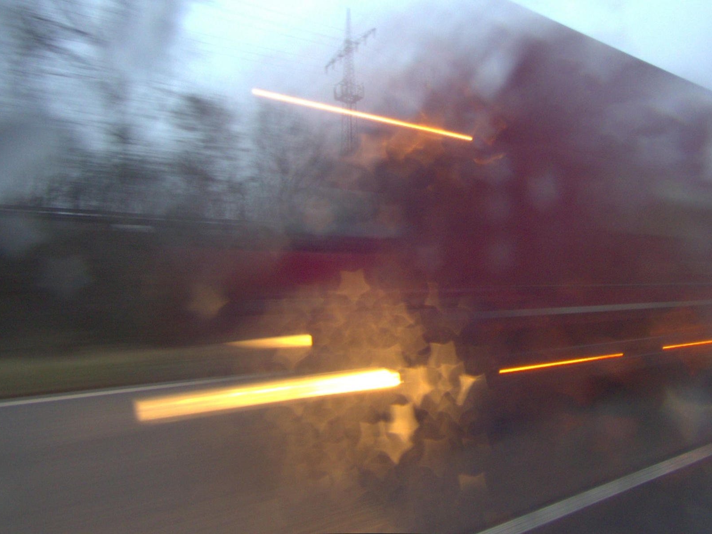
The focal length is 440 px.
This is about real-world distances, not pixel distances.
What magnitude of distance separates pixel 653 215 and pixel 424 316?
2.84 meters

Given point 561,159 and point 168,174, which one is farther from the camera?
point 168,174

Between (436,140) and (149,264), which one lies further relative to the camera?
(149,264)

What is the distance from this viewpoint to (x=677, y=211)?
15.4 ft

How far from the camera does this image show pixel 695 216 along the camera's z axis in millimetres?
4928

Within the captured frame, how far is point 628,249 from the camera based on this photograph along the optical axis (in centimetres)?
430

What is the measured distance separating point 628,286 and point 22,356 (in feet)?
31.3

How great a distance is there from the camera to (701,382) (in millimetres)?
5626

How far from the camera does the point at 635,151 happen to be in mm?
4218

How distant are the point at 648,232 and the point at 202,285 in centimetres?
1036

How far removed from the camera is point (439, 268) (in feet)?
11.4

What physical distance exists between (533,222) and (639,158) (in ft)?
4.56

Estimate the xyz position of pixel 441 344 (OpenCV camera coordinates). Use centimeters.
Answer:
(69, 60, 348)

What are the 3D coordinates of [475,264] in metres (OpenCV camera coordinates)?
(1.00, -0.02, 3.61)

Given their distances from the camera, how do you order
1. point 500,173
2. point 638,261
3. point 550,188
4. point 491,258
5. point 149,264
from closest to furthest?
point 500,173 → point 491,258 → point 550,188 → point 638,261 → point 149,264

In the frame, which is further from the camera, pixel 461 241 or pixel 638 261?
pixel 638 261

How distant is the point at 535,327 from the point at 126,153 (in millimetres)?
13004

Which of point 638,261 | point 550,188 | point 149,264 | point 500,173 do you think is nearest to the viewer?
point 500,173

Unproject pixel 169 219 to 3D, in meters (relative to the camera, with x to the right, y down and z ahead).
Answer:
(-4.62, -1.13, 11.14)

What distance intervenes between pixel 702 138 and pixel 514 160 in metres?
3.10

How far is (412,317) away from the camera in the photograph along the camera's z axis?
141 inches

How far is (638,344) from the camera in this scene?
434 centimetres

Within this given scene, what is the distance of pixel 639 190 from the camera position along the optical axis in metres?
4.30
